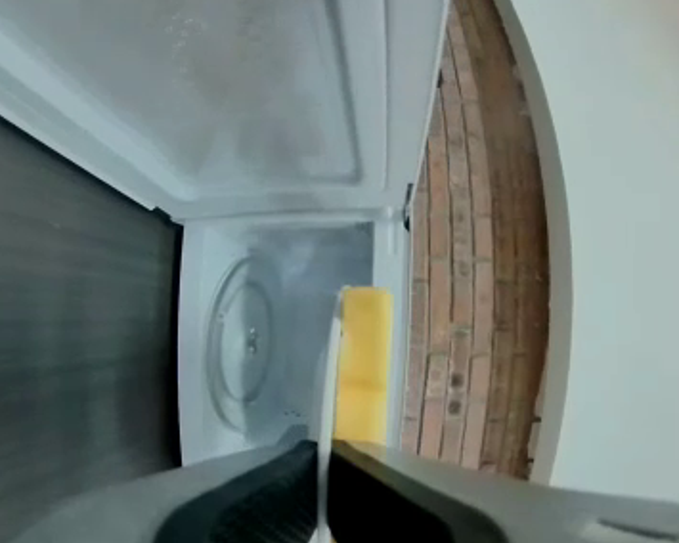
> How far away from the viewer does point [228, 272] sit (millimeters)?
about 330 mm
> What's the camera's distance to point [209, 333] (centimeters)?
about 28.8 cm
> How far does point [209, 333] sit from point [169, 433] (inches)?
about 4.9 in
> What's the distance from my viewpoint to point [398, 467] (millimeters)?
about 78 mm
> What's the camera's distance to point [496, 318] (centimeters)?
about 69.9 cm
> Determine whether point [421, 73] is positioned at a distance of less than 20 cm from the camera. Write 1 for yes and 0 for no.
1
